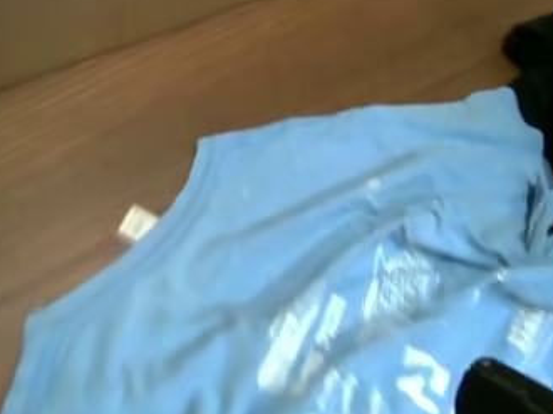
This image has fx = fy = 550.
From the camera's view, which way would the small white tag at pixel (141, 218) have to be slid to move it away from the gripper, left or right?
left
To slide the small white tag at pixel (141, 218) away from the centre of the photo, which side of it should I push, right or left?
right
